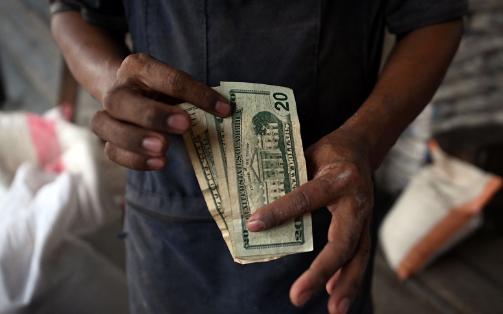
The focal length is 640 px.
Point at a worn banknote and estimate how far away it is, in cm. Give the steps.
Location: (250, 168)
Opposite edges: (236, 82), (265, 259)
Apparent span = √((265 − 236)² + (259 − 82)²) = 179 px
Actual span ≈ 15.4 cm
Depth = focal length × actual span / apparent span = 640 × 15.4 / 179 = 55.1 cm
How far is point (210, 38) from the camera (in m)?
0.563
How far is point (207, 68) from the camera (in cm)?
56.9
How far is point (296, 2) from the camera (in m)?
0.565
